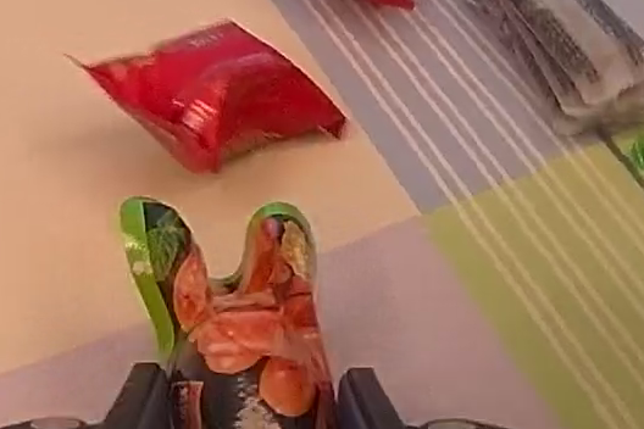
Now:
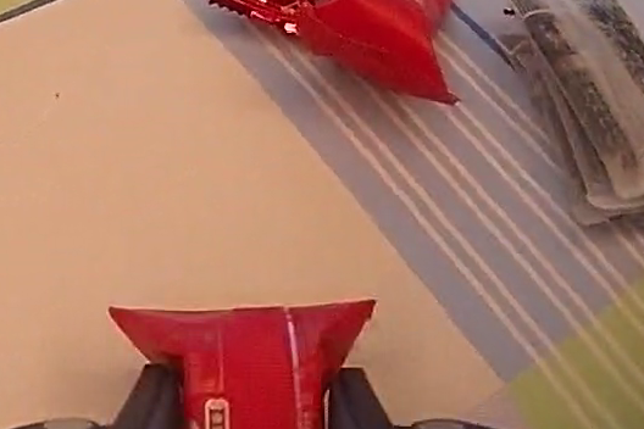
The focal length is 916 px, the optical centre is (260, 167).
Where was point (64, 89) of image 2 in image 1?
out of view
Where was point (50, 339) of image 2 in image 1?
[65, 138]
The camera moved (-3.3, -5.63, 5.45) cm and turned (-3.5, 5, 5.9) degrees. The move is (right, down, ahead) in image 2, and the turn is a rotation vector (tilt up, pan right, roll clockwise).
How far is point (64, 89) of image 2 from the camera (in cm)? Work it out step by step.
Match in image 1: out of view, so can't triangulate
Depth by eye: about 25.2 cm
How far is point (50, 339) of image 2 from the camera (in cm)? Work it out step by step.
Match in image 1: (65, 138)
Lens distortion: small
Without the rotation = (65, 138) rotated by (3.5, -5, -5.9) degrees = (-26, 106)
Disparity in y = 106 - 339 = -233 px
Pixels from centre = 106 - 167 = -61 px
Depth = (focal length * move down - pixels from centre * move ahead) / disparity = (916 * (-5.63) - (-61) * 5.45) / (-233) = (-5157.08 - (-332.45)) / (-233) = -4824.63 / (-233) = 20.7 cm
